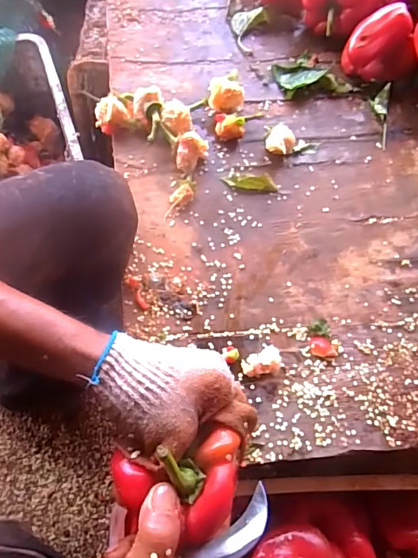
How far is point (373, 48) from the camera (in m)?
0.597
